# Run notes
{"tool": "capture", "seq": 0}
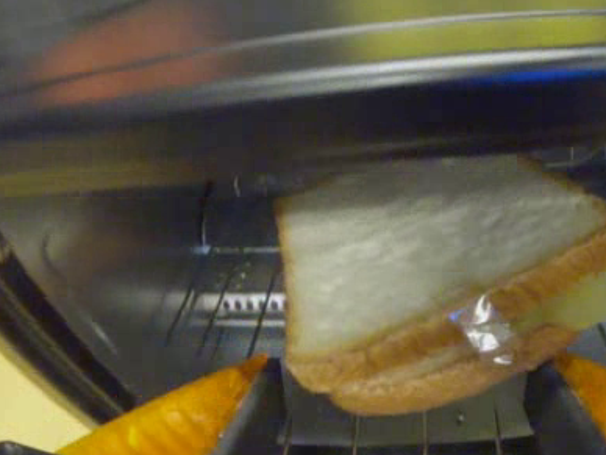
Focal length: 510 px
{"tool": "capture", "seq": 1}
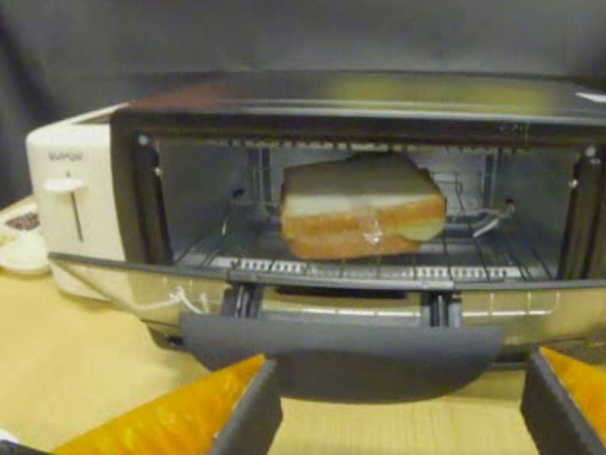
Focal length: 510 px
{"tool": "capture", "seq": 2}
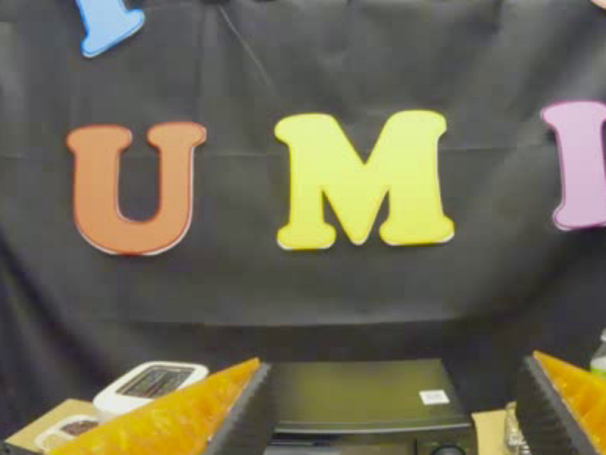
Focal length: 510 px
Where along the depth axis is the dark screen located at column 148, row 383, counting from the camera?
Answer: 721 mm
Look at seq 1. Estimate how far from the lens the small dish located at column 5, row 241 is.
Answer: 510 mm
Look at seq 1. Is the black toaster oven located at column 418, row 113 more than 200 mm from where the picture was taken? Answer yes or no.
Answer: Yes
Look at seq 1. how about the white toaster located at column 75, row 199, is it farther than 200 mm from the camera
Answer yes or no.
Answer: Yes
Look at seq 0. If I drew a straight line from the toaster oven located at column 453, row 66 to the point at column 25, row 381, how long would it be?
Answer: 336 mm
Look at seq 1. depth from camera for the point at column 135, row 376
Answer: 329 mm
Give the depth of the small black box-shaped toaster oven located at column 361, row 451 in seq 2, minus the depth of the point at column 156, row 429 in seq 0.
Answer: 374 mm
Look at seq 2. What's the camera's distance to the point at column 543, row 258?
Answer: 924 mm
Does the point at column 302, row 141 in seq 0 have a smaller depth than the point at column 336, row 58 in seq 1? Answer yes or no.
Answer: Yes
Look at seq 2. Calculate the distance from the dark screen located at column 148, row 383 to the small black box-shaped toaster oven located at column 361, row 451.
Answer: 372 mm
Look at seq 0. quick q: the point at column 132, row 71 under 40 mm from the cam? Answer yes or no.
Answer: No
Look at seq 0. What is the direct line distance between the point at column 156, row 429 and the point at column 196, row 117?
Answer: 88 mm
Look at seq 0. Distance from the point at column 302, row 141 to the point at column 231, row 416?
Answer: 90 mm
